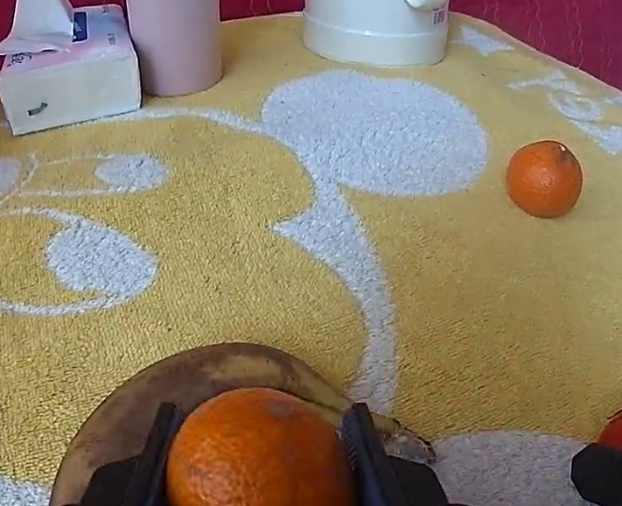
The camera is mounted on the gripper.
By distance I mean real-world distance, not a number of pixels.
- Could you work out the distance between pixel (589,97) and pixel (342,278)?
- It comes to 30.4 centimeters.
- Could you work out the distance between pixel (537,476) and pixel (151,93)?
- It comes to 33.8 centimeters.
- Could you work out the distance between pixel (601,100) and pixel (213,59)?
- It comes to 30.5 centimeters.
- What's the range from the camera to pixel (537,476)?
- 14.9 centimeters, roughly.
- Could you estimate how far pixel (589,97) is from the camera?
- 38.3 centimeters.
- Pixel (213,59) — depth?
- The depth is 36.7 centimeters.
